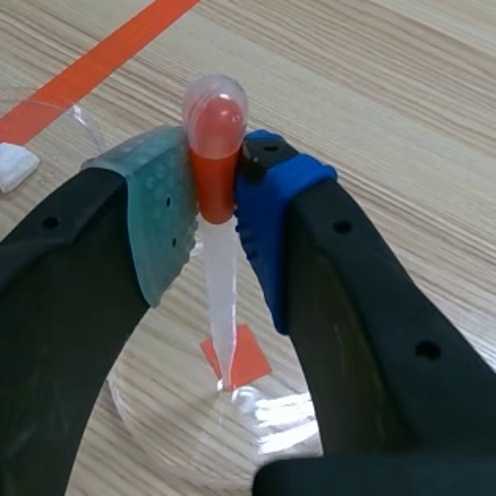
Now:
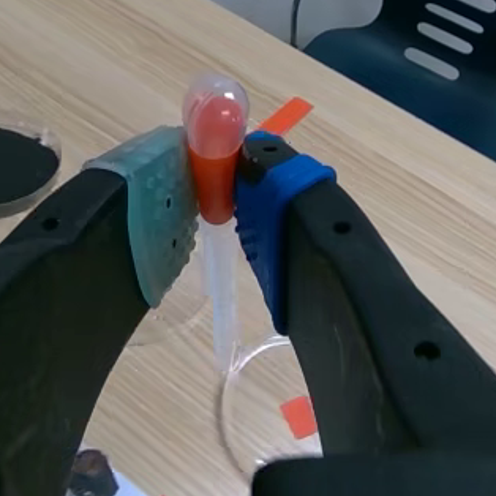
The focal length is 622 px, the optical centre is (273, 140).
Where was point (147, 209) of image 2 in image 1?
on the gripper
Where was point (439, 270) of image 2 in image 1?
[445, 135]
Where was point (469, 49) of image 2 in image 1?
out of view
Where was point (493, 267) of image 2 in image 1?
out of view
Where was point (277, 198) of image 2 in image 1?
on the gripper
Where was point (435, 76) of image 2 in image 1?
out of view
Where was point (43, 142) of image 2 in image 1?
out of view
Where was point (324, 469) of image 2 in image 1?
on the gripper
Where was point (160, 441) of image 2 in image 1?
hidden
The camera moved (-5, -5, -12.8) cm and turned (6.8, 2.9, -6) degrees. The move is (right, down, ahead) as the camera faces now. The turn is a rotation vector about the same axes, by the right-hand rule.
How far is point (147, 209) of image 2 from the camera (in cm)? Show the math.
Same point in image 1: it moves with the camera, so can't triangulate
Estimated depth ≈ 9.9 cm
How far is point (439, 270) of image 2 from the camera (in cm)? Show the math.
Same point in image 1: (445, 135)
Lens distortion: small
Without the rotation = (445, 135) rotated by (-6.8, -2.9, 6) degrees = (408, 225)
Disparity in y = 225 - 270 = -45 px
Pixels from centre = 225 - 140 = 85 px
Depth = (focal length * move down - pixels from centre * move ahead) / disparity = (622 * (-5) - 85 * (-12.8)) / (-45) = (-3110 - (-1088)) / (-45) = -2022 / (-45) = 44.9 cm
